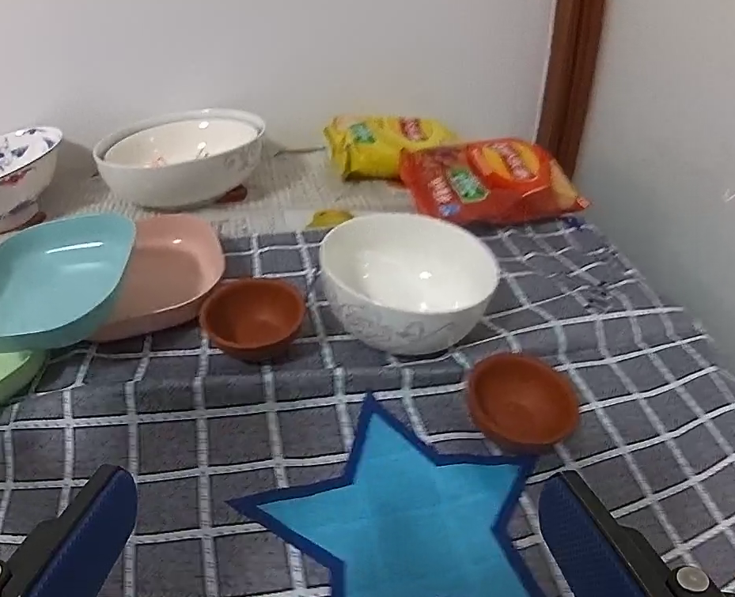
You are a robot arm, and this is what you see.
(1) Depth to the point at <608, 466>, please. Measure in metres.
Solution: 0.265m.
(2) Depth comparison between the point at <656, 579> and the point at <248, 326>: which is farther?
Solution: The point at <248, 326>.
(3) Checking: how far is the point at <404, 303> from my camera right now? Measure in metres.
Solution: 0.362m.
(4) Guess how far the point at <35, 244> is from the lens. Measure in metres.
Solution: 0.338m.
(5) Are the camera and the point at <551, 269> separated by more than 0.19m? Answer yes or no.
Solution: Yes.
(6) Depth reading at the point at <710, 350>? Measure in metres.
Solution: 0.353m.
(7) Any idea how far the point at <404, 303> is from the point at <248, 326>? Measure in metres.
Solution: 0.116m.
